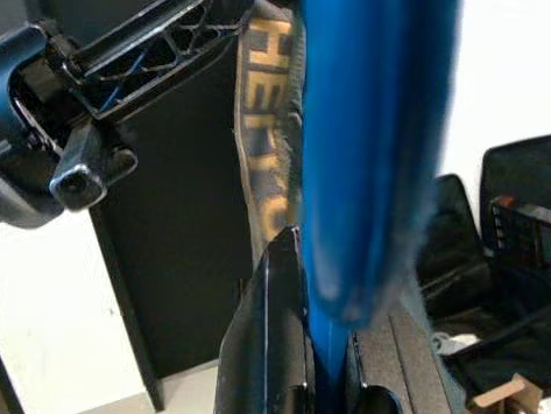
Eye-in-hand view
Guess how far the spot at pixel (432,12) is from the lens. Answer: 2.0 inches
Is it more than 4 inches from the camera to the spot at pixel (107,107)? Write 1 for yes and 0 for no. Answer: 1
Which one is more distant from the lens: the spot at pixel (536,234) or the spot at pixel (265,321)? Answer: the spot at pixel (536,234)
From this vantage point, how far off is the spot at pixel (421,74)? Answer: 2.1 inches
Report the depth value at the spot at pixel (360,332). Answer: 2.7 inches
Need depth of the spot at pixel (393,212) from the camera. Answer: 2.4 inches
